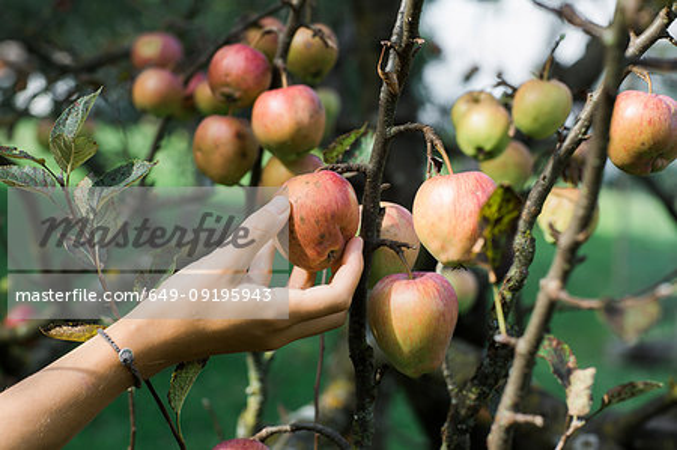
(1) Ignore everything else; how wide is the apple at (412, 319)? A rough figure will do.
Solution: about 3 inches
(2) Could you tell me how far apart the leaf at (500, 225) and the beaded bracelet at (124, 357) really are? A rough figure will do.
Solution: about 12 inches
